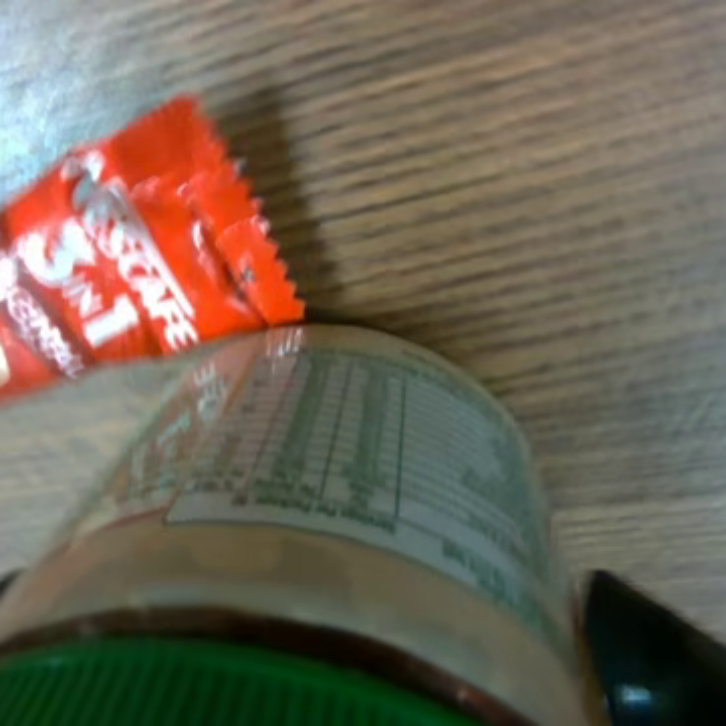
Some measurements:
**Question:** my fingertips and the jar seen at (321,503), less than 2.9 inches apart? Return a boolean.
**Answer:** True

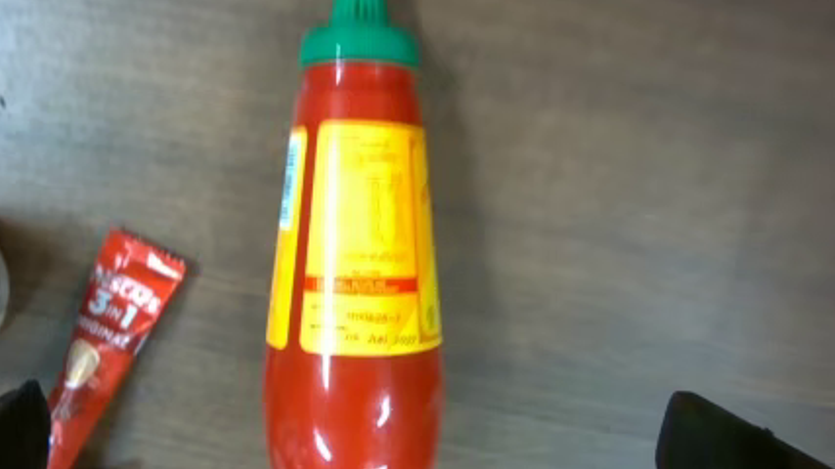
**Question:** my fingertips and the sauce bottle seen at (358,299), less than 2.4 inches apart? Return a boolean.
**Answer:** False

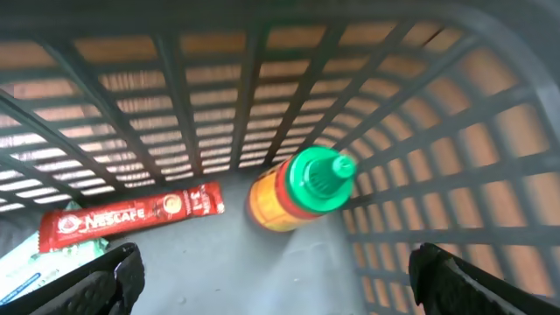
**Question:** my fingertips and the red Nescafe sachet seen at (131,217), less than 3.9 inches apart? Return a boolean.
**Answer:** False

